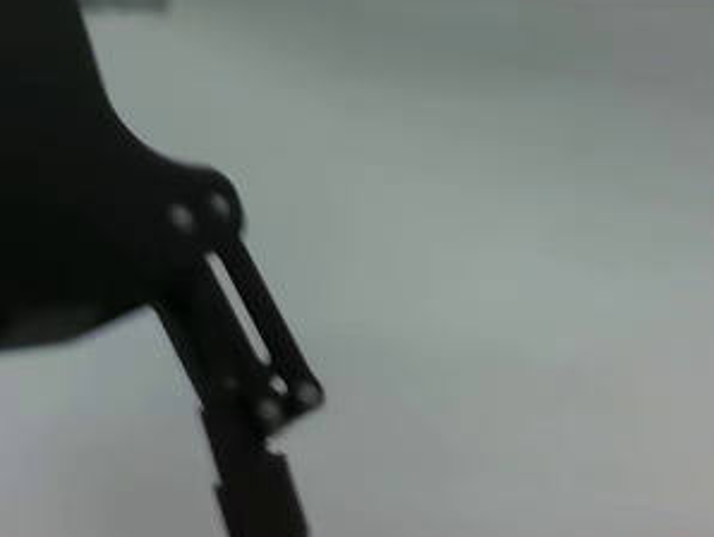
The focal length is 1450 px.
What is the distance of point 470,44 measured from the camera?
0.73 meters

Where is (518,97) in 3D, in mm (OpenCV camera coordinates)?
(76, -81, 686)

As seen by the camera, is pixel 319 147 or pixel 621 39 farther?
pixel 621 39

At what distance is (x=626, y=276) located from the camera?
57.9 centimetres

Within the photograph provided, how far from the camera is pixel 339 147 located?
2.074ft

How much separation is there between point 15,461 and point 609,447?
7.64 inches

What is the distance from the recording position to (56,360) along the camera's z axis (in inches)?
19.59

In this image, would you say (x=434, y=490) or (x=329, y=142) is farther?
(x=329, y=142)

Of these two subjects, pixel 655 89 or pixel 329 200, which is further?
pixel 655 89

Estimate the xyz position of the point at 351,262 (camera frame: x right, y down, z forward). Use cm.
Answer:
(-0.2, -0.2, 56.5)

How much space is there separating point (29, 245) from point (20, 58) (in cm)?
4.1

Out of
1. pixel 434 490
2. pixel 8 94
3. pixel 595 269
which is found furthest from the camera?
pixel 595 269

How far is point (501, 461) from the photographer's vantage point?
48.5cm

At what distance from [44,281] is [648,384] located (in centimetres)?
30.7

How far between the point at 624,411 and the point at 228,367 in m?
0.24

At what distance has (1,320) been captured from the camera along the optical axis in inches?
10.48

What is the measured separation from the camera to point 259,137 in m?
0.63

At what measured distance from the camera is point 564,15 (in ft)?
2.51

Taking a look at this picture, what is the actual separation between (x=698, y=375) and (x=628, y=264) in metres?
0.07

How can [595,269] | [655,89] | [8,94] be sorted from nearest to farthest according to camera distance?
1. [8,94]
2. [595,269]
3. [655,89]

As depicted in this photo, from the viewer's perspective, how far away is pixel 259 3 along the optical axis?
738mm

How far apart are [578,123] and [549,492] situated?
0.798 feet

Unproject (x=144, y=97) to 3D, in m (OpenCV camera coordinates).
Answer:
(-0.096, -0.078, 0.651)
